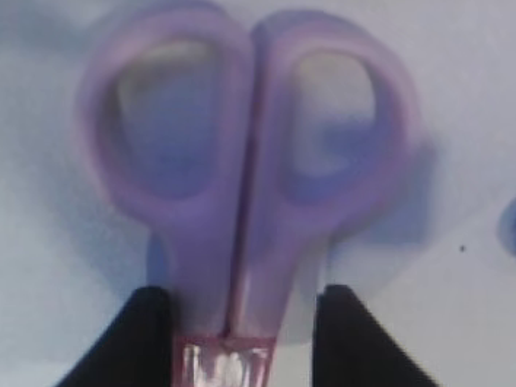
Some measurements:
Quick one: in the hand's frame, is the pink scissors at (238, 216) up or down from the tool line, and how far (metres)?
up by 0.024 m
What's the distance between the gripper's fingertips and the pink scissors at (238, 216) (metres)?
0.024 m
